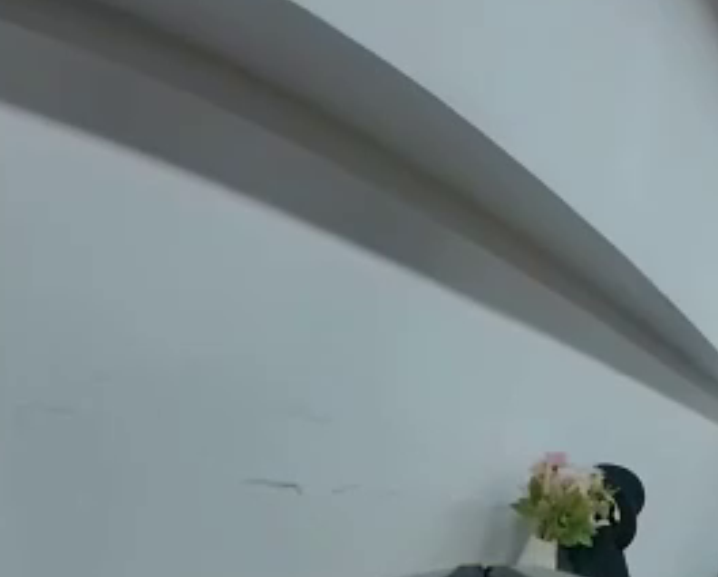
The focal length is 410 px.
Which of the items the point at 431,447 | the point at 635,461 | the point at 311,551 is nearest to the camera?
the point at 311,551

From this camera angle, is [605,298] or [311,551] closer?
[311,551]

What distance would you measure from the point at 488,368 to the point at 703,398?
1.320 meters

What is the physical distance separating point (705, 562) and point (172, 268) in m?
2.637

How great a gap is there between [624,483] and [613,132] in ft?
2.752

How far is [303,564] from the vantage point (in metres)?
0.538

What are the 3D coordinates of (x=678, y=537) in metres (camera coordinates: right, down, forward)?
(1.286, 1.022, 1.144)

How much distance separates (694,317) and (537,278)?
526 millimetres

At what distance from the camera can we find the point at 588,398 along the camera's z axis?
2.859ft

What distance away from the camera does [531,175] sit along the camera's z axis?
1.894ft

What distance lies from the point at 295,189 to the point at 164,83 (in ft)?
0.730

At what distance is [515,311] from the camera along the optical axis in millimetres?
771

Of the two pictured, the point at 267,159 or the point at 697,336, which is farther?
the point at 697,336

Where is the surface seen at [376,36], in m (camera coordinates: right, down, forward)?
(0.007, -0.294, 0.468)

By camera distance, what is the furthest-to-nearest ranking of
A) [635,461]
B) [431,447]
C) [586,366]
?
[635,461], [586,366], [431,447]

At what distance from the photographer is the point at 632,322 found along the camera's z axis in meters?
0.988

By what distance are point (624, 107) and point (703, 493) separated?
5.797ft

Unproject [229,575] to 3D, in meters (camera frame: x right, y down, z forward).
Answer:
(-0.200, 0.377, 0.492)

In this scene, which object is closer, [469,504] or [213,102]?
[213,102]

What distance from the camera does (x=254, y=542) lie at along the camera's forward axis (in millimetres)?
515

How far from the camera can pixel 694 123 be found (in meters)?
0.940

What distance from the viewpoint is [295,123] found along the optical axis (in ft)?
1.988

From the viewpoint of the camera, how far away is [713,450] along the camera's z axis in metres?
1.346
